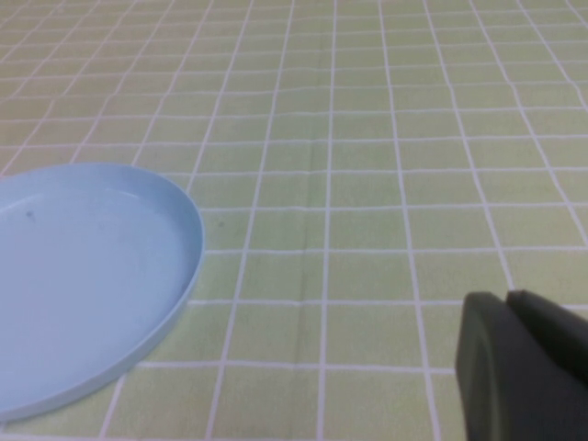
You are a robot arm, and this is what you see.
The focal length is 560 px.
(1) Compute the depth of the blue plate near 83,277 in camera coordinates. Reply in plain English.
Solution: Around 328 millimeters.
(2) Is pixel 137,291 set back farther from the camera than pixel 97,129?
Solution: No.
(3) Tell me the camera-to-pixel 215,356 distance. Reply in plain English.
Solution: I'd estimate 280 millimeters.
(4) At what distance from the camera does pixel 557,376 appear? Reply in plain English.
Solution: I'd say 82 millimeters.
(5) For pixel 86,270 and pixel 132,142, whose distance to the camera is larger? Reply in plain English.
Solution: Pixel 132,142 is further away.
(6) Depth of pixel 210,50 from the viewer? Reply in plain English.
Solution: Its depth is about 562 millimeters.
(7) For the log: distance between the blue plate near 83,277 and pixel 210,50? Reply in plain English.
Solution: I'd say 317 millimeters.
